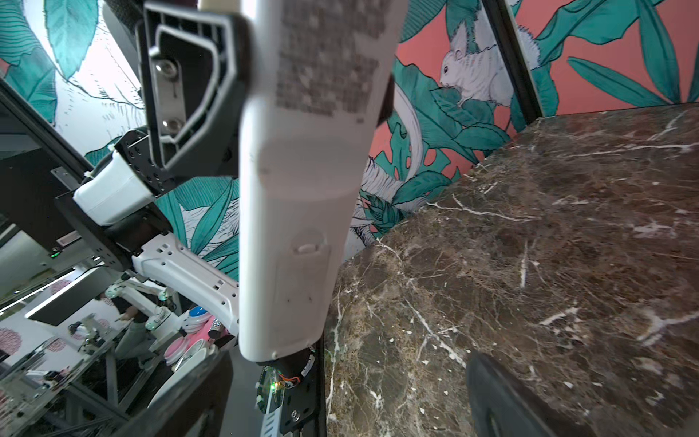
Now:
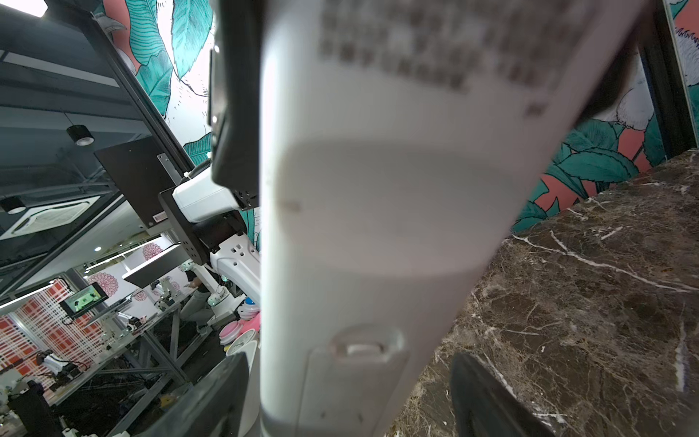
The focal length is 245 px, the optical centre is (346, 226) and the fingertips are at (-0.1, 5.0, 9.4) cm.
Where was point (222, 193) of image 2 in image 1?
[133, 184]
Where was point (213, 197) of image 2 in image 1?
[123, 191]
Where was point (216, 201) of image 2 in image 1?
[127, 194]
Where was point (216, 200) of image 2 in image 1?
[128, 193]
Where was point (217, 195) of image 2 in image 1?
[128, 188]
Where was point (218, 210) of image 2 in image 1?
[133, 205]
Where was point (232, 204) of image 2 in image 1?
[146, 194]
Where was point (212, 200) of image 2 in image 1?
[123, 195]
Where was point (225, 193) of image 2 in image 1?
[136, 183]
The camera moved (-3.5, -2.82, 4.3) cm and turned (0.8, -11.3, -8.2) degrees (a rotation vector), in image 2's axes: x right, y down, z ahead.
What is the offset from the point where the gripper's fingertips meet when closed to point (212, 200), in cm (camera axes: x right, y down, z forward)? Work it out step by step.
Match in image 1: (123, 195)
Lens distortion: small, but non-square pixels can throw off triangulation
Estimated depth: about 29.1 cm
Right of the camera: about -15.9 cm
Down from the camera: about -2.8 cm
Offset = (right, down, depth) - fingertips = (-15.9, -2.8, 29.1) - (-0.1, 5.0, 9.4) = (-15.8, -7.8, 19.7) cm
Between the fingers? no
